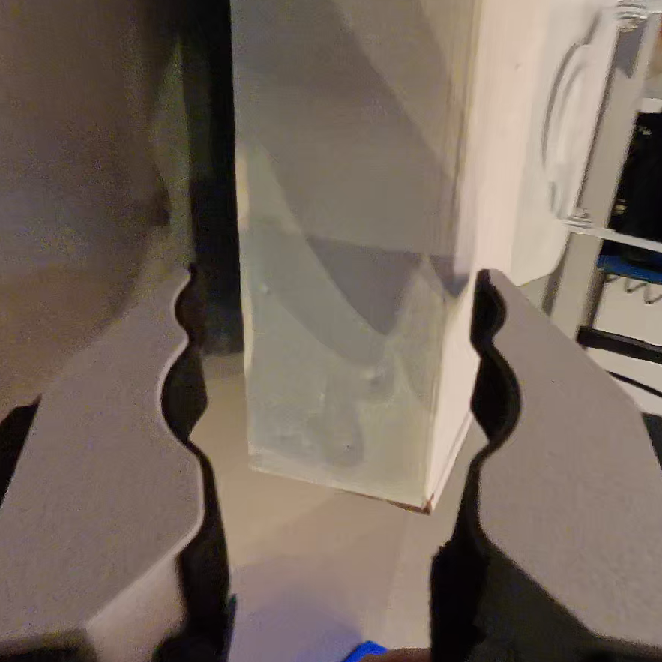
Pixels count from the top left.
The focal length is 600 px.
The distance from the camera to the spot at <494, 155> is 15 centimeters.
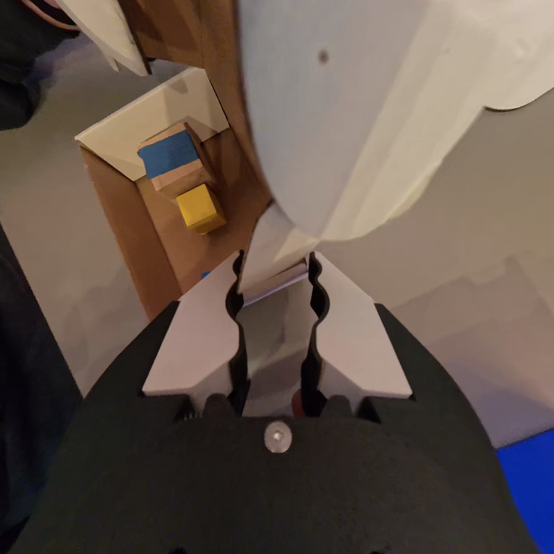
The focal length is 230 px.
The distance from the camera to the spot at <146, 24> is 12 centimeters.
